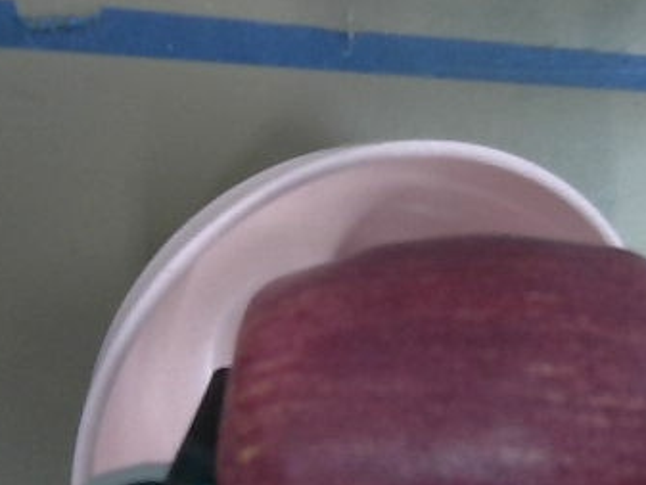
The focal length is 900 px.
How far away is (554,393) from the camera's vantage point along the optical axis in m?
0.114

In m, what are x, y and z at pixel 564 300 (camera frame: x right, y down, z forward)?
(0.033, 0.008, 0.122)

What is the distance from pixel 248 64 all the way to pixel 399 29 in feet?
0.124

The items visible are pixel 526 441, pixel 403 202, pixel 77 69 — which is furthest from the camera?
pixel 403 202

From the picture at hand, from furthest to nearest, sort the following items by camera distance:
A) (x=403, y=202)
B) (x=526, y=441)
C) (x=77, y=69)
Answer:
(x=403, y=202)
(x=77, y=69)
(x=526, y=441)

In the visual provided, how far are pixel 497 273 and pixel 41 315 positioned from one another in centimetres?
11.3

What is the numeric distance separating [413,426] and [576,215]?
0.114 meters

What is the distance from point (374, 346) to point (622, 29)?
15.0 centimetres

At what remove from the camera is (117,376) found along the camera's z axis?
0.193 meters

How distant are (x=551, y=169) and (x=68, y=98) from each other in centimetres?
12.2

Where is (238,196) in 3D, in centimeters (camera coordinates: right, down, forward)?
(-1.8, -1.0, 19.6)

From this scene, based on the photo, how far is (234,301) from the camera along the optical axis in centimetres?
21.2

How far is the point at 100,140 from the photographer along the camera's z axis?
0.194 m

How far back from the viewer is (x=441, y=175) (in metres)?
0.207

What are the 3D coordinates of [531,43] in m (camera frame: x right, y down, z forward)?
(0.053, -0.051, 0.222)

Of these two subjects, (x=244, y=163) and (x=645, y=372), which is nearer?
(x=645, y=372)

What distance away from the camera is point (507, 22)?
0.218 meters

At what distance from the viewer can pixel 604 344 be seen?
117 millimetres

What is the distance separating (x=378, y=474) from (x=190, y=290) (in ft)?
0.340

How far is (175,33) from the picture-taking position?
0.193 meters

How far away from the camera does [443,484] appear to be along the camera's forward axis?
0.364 ft

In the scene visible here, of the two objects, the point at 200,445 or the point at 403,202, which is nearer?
the point at 200,445

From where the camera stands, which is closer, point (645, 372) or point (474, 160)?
point (645, 372)
